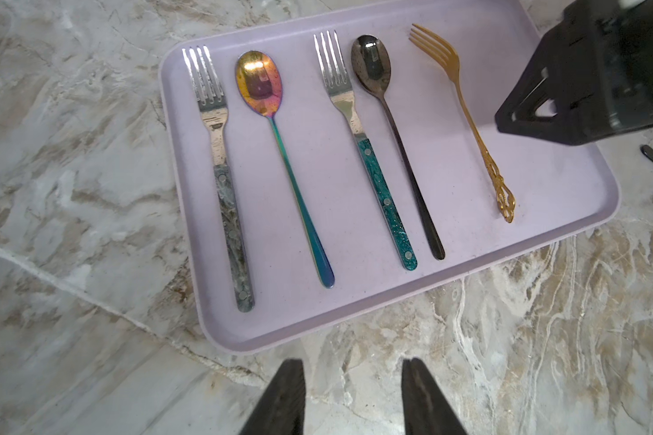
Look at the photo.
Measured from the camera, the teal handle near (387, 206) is 256 millimetres away.
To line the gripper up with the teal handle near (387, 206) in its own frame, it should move 25 millimetres to the right and 32 millimetres down.
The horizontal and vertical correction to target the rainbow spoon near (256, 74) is 89 millimetres to the left and 62 millimetres up.
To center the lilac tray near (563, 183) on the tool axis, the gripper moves 197 millimetres to the right and 28 millimetres down.
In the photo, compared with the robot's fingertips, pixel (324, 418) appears lower.
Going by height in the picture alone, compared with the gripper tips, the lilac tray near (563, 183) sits higher.
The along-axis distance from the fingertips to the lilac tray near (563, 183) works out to 200 millimetres.
